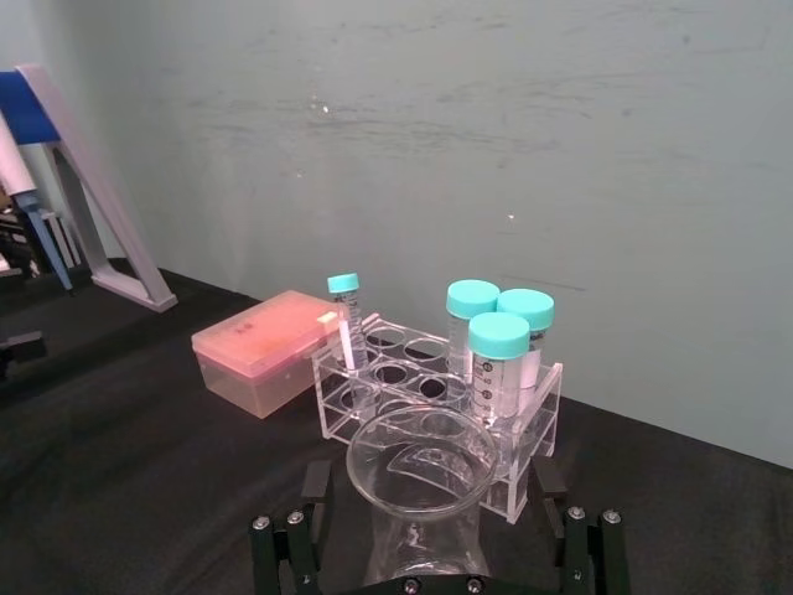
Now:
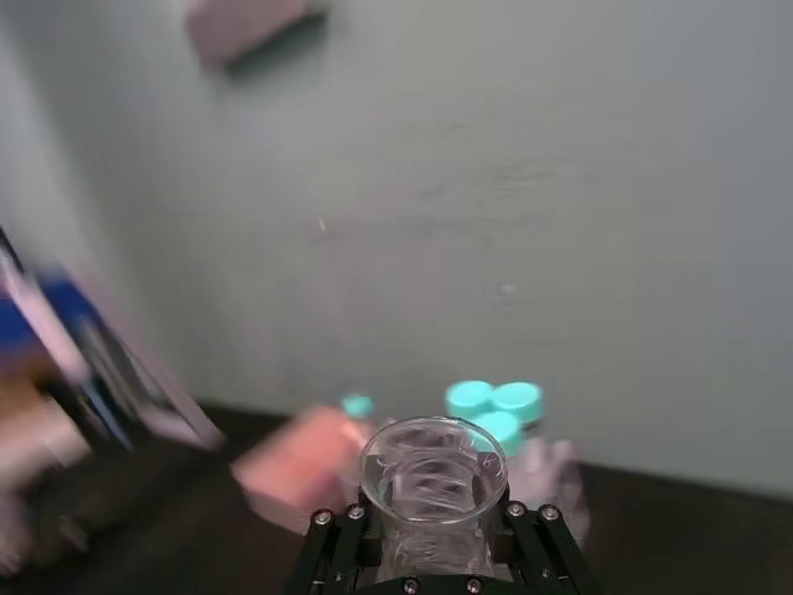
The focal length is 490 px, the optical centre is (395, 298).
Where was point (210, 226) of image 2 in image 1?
[199, 86]
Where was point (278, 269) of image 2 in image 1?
[266, 150]
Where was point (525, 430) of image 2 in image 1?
[531, 339]
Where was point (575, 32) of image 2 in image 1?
out of view
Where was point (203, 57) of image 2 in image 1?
out of view
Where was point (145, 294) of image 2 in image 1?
[113, 151]
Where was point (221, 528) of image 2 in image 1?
[163, 392]
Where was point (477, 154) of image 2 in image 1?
[516, 61]
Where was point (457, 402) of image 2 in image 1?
[460, 298]
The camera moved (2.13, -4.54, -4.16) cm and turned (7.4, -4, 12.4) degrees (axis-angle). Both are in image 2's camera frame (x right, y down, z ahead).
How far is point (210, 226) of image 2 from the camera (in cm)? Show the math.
In image 1: (199, 86)
Lens distortion: small
With the camera's turn undone = (199, 86) rotated by (-7.4, 4, -12.4) degrees = (213, 201)
Disparity in y = 201 − 226 = -25 px
Pixels from centre = 201 − 298 = -97 px
Depth = (focal length × move down − pixels from centre × move ahead) ÷ disparity = (490 × (-4.54) − (-97) × (-4.16)) ÷ (-25) = (-2224.6 − 403.52) ÷ (-25) = -2628.12 ÷ (-25) = 105.1 cm
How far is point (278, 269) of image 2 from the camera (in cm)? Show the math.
In image 1: (266, 150)
Lens distortion: small
With the camera's turn undone = (266, 150) rotated by (-7.4, 4, -12.4) degrees = (284, 244)
Disparity in y = 244 − 269 = -25 px
Pixels from centre = 244 − 298 = -54 px
Depth = (focal length × move down − pixels from centre × move ahead) ÷ disparity = (490 × (-4.54) − (-54) × (-4.16)) ÷ (-25) = (-2224.6 − 224.64) ÷ (-25) = -2449.24 ÷ (-25) = 98.0 cm
